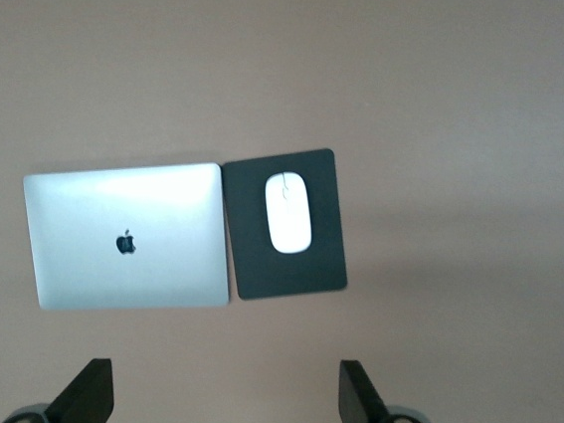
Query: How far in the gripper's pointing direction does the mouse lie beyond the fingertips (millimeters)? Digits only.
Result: 394
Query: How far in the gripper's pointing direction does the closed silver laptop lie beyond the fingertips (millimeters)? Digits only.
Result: 415
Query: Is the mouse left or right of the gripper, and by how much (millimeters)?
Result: right: 67
